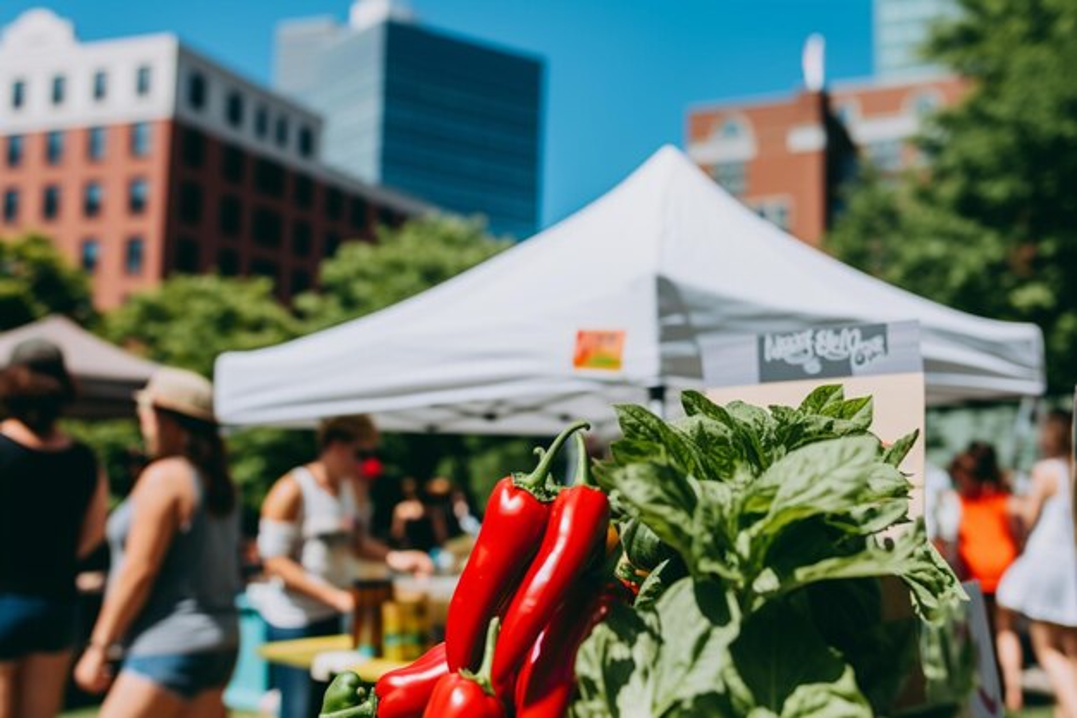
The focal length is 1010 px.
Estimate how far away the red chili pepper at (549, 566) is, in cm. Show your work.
Edge pixels: (585, 449), (493, 687)
Real span ≈ 25.9 cm
Apparent span = √((585 − 493)² + (687 − 449)²) = 255 px
Depth = focal length × real span / apparent span = 1010 × 25.9 / 255 = 102.6 cm
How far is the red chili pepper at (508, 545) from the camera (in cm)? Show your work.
Edge pixels: (571, 424), (470, 669)
Real span ≈ 28.5 cm
Apparent span = √((571 − 470)² + (669 − 424)²) = 265 px
Depth = focal length × real span / apparent span = 1010 × 28.5 / 265 = 108.6 cm
